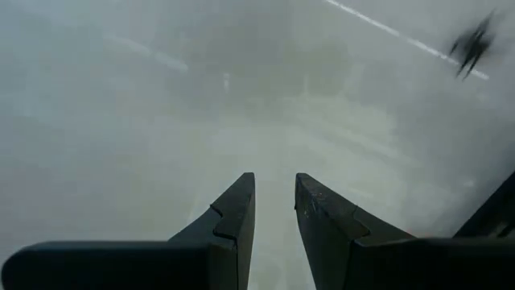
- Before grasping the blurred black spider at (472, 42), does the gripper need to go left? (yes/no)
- no
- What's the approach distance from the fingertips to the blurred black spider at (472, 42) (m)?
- 0.074 metres
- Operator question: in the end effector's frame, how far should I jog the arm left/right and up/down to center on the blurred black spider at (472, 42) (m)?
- 0.121 metres to the right, then 0.058 metres up
